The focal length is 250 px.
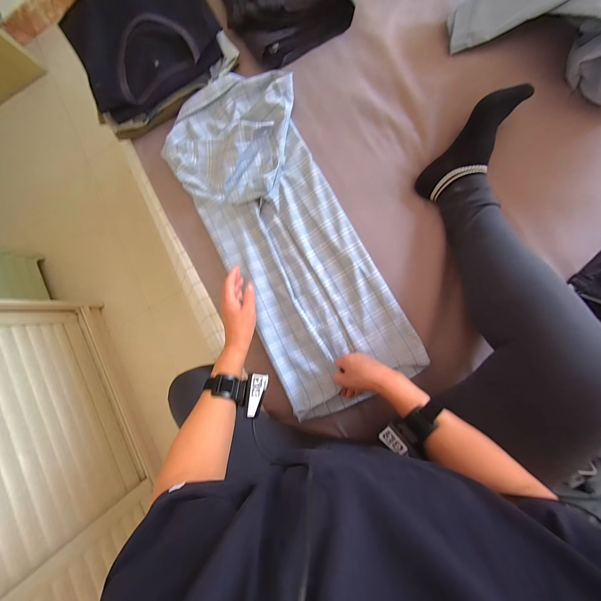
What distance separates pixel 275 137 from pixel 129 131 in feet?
1.19

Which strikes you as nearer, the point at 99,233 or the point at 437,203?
the point at 437,203

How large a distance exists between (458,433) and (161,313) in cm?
139.2

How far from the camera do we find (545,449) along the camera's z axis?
375 millimetres

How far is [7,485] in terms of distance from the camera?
0.73 meters

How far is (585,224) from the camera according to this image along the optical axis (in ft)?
1.56

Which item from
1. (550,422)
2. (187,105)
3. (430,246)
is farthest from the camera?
(187,105)

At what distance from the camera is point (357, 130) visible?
0.54m

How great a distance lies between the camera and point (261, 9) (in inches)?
20.88

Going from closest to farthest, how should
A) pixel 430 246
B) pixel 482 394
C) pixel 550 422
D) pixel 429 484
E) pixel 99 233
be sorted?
1. pixel 429 484
2. pixel 550 422
3. pixel 482 394
4. pixel 430 246
5. pixel 99 233

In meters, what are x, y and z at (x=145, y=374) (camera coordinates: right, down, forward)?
(-0.748, 0.356, 1.230)

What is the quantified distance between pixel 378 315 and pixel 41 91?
209.9 centimetres

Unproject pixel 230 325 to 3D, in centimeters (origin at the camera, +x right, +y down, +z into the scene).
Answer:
(-12.3, 4.4, 44.8)

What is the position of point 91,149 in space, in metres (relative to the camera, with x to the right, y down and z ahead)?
(-1.103, -0.798, 1.342)

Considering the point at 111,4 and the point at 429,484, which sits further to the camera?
the point at 111,4

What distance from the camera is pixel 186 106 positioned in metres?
0.58

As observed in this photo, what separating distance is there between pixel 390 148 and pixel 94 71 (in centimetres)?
65.5

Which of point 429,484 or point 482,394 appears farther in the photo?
point 482,394

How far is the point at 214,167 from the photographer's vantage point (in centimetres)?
55.7

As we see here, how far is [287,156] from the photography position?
545 mm

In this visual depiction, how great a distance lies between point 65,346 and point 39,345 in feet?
0.28

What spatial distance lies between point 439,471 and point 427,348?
0.844 feet

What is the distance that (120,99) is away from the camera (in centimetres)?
55.6
